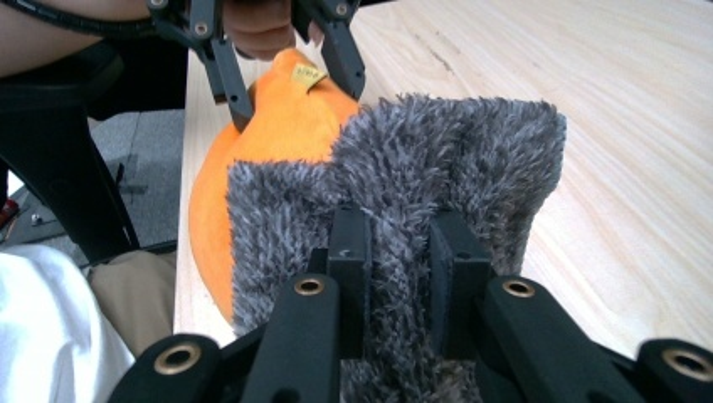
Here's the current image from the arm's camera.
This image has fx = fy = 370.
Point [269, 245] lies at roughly 90 mm from the camera.
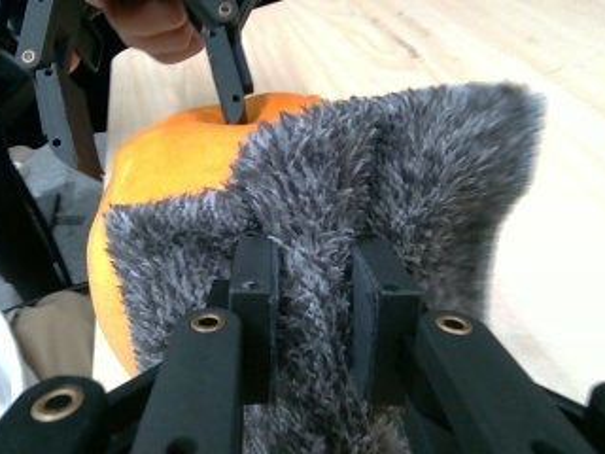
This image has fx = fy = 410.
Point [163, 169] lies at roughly 134 mm from the camera.
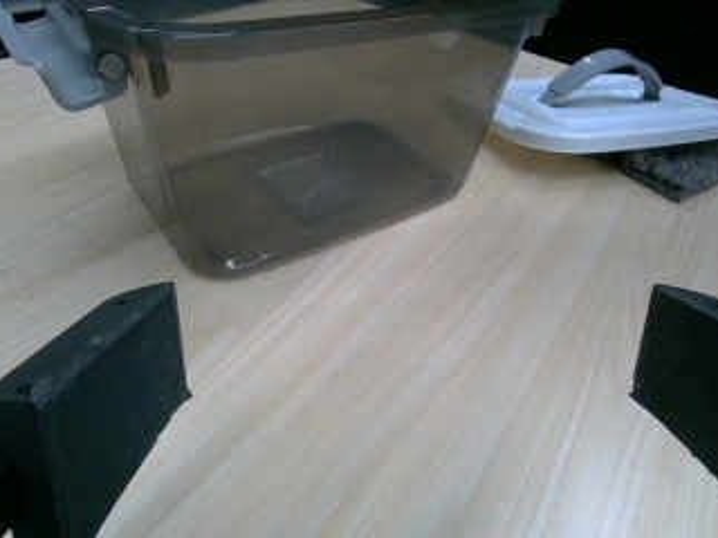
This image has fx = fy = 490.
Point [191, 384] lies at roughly 207 mm from the camera.
